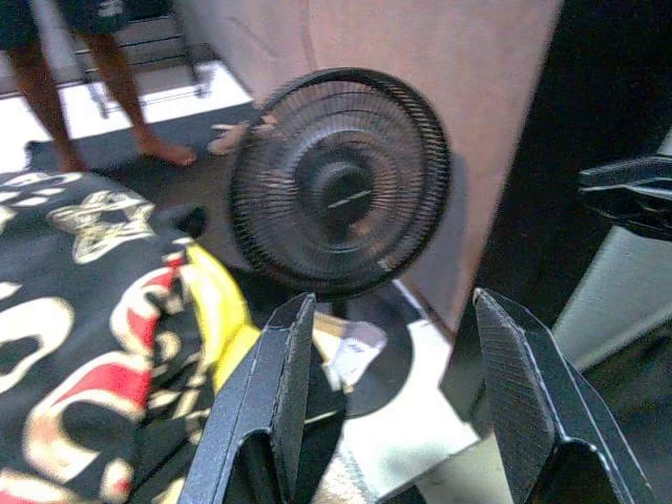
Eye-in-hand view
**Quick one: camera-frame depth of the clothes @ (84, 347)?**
20.1 centimeters

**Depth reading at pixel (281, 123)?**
53.9 centimeters

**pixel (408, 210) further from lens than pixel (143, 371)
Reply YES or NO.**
YES

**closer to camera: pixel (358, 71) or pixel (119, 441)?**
pixel (119, 441)

